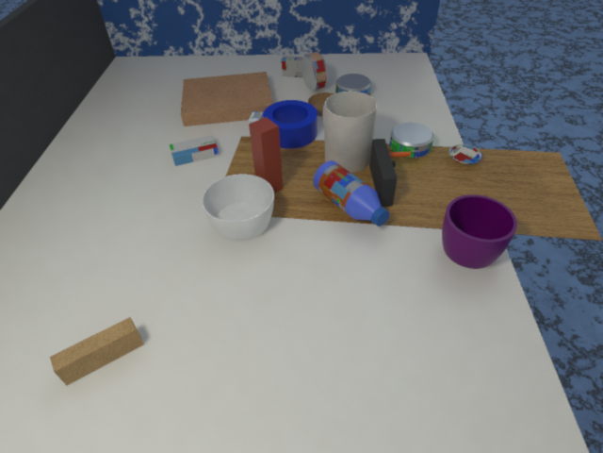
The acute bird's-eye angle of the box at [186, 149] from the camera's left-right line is 21°.
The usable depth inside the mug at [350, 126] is 4.7 inches.
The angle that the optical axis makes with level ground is 45°.
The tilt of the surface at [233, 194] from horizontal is 74°.
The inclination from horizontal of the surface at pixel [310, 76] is 89°.
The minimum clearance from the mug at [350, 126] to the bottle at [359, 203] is 1.1 inches.
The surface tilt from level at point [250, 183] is 82°.
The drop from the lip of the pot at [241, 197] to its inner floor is 2.1 inches.
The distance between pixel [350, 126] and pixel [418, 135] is 7.0 inches.
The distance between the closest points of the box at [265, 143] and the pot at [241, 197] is 0.6 inches.
